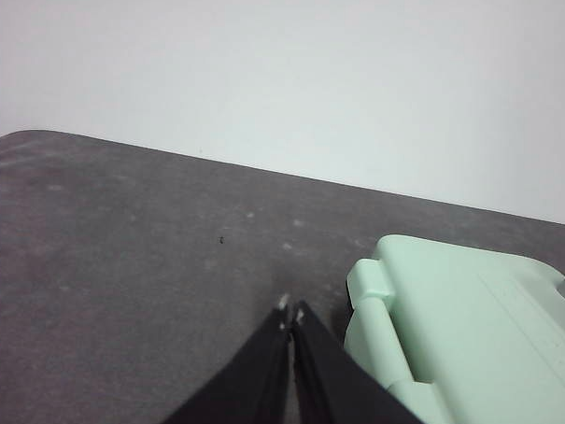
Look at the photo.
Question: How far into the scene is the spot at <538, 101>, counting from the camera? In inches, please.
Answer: 27.4in

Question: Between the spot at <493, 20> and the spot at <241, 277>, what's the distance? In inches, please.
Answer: 21.9in

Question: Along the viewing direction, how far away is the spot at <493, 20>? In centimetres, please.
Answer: 64.3cm

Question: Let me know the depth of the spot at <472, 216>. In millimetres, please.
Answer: 722mm

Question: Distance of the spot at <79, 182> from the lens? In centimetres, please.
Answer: 53.9cm

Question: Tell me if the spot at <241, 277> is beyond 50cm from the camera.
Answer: No

